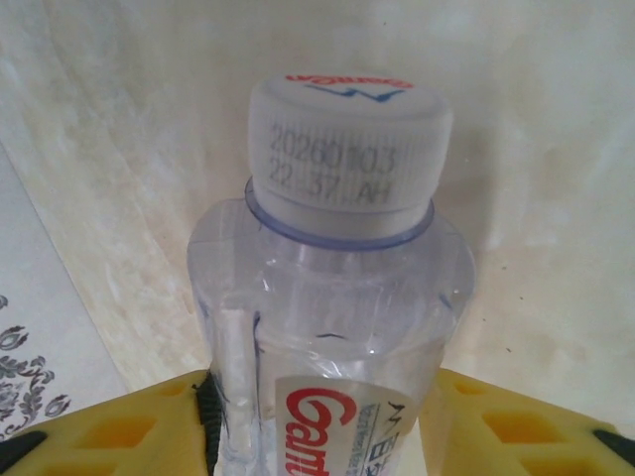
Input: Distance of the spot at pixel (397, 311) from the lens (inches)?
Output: 2.7 in.
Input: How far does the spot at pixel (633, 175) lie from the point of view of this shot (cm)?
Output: 7.0 cm.
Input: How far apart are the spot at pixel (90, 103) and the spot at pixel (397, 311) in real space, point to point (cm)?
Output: 14.0 cm.
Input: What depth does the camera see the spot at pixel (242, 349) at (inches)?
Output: 2.8 in.
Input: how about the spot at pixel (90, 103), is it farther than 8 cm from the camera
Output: Yes.
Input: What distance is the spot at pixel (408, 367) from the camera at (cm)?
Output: 6.8 cm.
